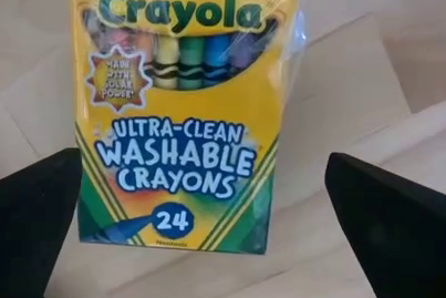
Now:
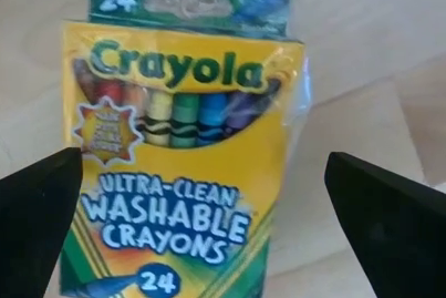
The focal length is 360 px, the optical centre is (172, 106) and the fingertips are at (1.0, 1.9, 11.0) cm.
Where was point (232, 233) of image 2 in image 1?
[240, 167]
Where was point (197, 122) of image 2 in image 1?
[203, 64]
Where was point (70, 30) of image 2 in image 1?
out of view
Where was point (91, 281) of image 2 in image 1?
[109, 226]
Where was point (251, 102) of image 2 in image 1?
[252, 41]
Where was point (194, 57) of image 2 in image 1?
[197, 2]
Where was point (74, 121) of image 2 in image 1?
[86, 71]
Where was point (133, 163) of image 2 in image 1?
[144, 107]
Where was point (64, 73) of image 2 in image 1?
[74, 25]
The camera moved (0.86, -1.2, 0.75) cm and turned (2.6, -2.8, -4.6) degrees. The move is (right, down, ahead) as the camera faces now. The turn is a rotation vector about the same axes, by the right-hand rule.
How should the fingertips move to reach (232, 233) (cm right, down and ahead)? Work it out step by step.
Match in image 1: (240, 167)
Lens distortion: small
With the camera's turn undone = (240, 167) rotated by (-2.6, 2.8, 4.6) degrees = (253, 191)
Parallax in y = 191 − 233 = -42 px
Pixels from centre = 191 − 106 = 85 px
Depth = (focal length × move down − pixels from centre × move ahead) ÷ parallax = (360 × (-1.2) − 85 × 0.75) ÷ (-42) = (-432 − 63.75) ÷ (-42) = -495.75 ÷ (-42) = 11.8 cm
Right of the camera = (x − centre x) × depth ÷ focal length = (232 − 172) × 11.8 ÷ 360 = 2.0 cm
Down from the camera = (y − centre y) × depth ÷ focal length = (233 − 106) × 11.8 ÷ 360 = 4.2 cm
Offset = (right, down, depth) − fingertips = (2.0, 4.2, 11.8) − (1.0, 1.9, 11.0) = (1.0, 2.3, 0.8) cm
Would the fingertips close on that exact spot? no
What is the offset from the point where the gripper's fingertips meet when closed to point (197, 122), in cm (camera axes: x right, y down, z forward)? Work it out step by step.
Match in image 1: (203, 64)
Lens distortion: small
With the camera's turn undone = (203, 64) rotated by (-2.6, 2.8, 4.6) degrees = (223, 84)
Parallax in y = 84 − 122 = -38 px
Pixels from centre = 84 − 106 = -22 px
Depth = (focal length × move down − pixels from centre × move ahead) ÷ parallax = (360 × (-1.2) − (-22) × 0.75) ÷ (-38) = (-432 − (-16.5)) ÷ (-38) = -415.5 ÷ (-38) = 10.9 cm
Right of the camera = (x − centre x) × depth ÷ focal length = (197 − 172) × 10.9 ÷ 360 = 0.8 cm
Down from the camera = (y − centre y) × depth ÷ focal length = (122 − 106) × 10.9 ÷ 360 = 0.5 cm
Offset = (right, down, depth) − fingertips = (0.8, 0.5, 10.9) − (1.0, 1.9, 11.0) = (-0.2, -1.4, -0.1) cm
Would the fingertips close on that exact spot? maybe
